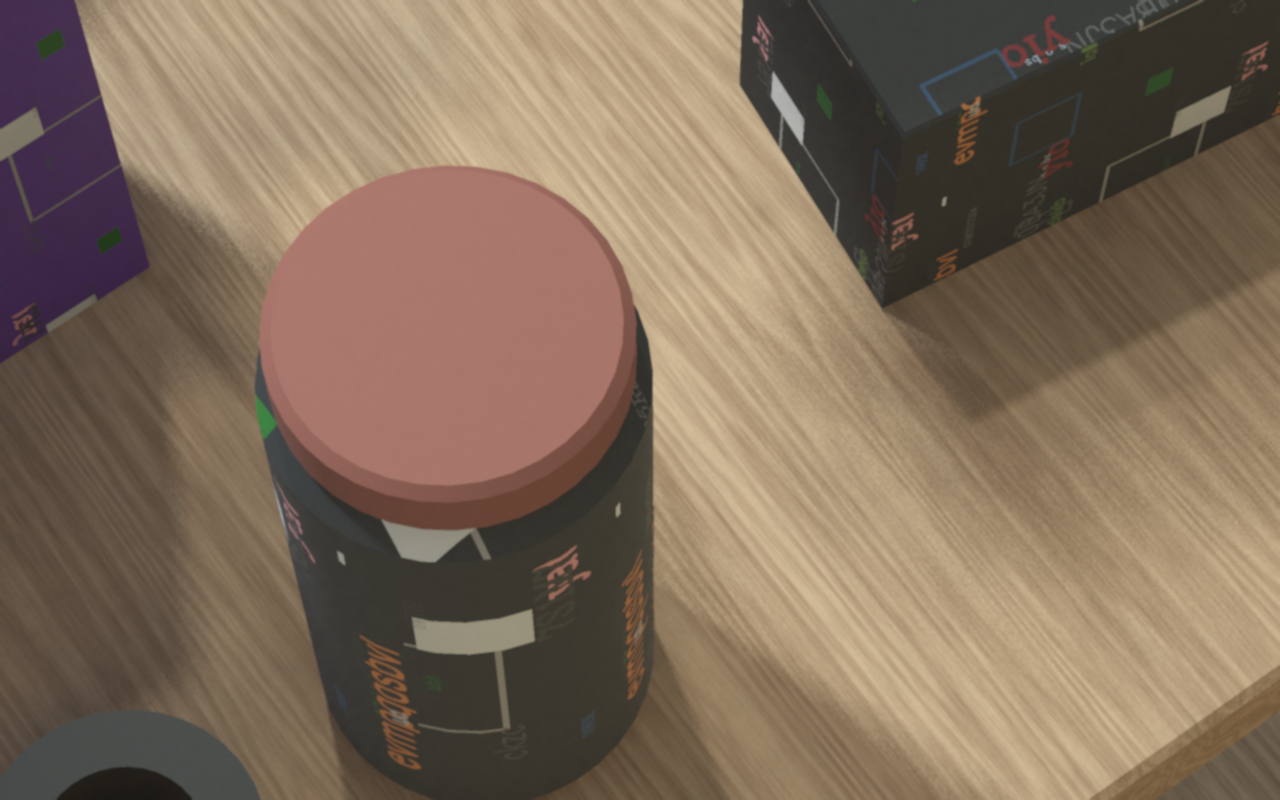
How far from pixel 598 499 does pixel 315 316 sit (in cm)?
5.4

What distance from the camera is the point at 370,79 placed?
74.8 cm

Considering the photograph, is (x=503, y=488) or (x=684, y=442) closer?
(x=503, y=488)

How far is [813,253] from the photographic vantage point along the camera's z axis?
0.729m

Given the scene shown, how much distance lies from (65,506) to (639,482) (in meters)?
0.166

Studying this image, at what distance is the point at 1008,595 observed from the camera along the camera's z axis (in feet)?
2.285

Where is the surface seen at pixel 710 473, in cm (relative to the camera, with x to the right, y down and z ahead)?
(1.4, 1.5, 70.8)

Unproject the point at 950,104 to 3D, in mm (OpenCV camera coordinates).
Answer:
(58, -55, 662)

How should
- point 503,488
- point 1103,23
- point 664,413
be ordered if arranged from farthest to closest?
point 664,413, point 1103,23, point 503,488

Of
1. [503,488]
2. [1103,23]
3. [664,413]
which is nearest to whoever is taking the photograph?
[503,488]

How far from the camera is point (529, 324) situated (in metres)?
0.560

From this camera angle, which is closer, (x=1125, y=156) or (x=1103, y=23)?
(x=1103, y=23)

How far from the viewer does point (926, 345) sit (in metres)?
0.720

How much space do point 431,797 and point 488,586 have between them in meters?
0.108

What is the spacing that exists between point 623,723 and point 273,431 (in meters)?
0.127

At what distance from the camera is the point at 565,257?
1.855ft

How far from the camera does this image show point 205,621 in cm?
69.5

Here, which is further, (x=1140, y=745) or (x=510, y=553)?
(x=1140, y=745)

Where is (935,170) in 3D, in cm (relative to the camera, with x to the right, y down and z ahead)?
(5.7, -4.4, 67.9)

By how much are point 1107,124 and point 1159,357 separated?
0.167 ft

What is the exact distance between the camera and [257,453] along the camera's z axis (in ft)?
2.331

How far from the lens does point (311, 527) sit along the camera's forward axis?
57.6 centimetres

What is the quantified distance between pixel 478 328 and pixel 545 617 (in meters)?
0.060
